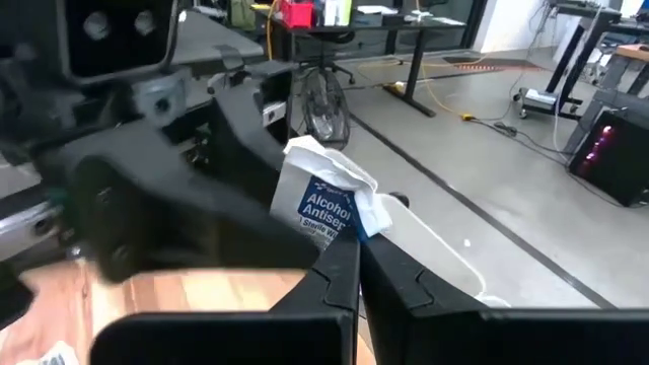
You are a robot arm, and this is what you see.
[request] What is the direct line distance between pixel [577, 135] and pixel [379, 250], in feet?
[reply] Around 10.3 feet
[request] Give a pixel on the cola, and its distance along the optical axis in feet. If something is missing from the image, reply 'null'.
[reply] null
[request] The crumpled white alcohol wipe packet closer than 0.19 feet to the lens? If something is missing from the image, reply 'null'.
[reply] No
